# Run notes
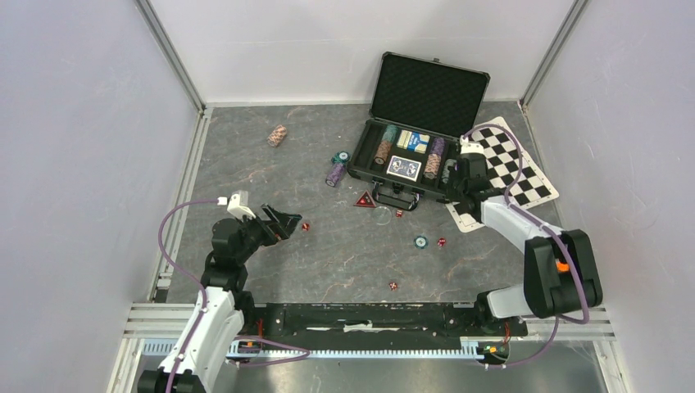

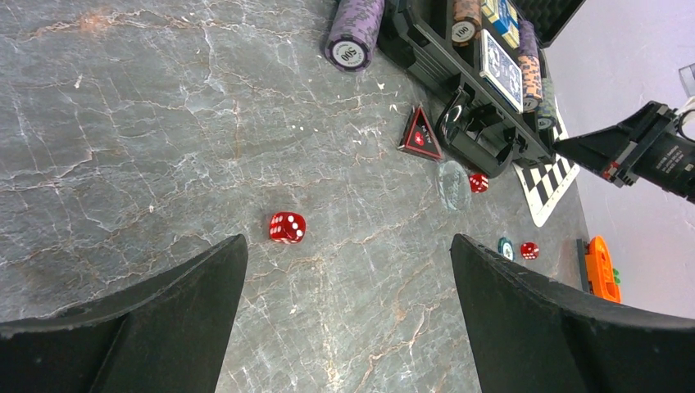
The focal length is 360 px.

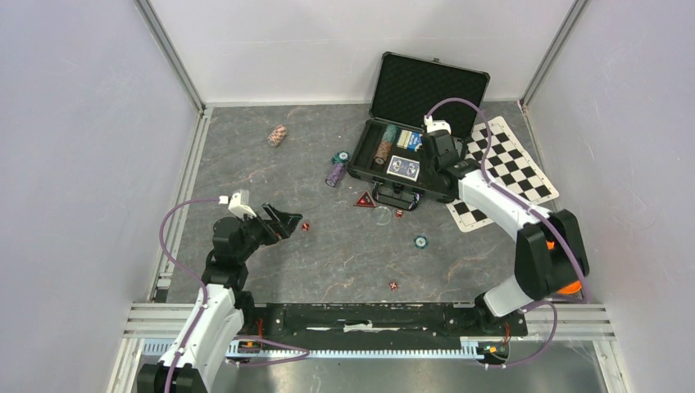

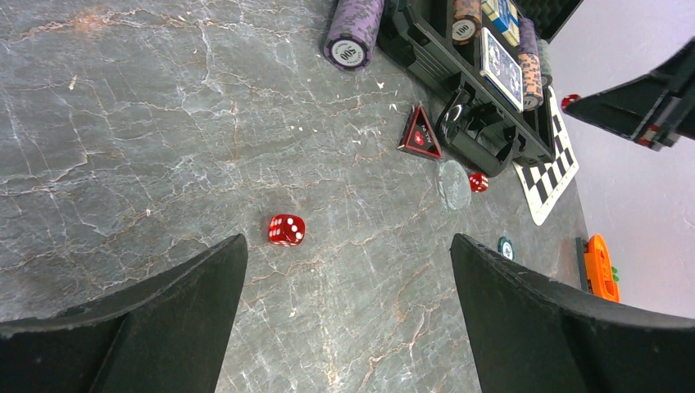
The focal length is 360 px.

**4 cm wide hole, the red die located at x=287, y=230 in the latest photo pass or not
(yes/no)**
yes

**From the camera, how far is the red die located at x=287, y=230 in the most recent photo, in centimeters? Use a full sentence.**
Looking through the camera, the red die located at x=287, y=230 in the most recent photo is about 22.3 cm away.

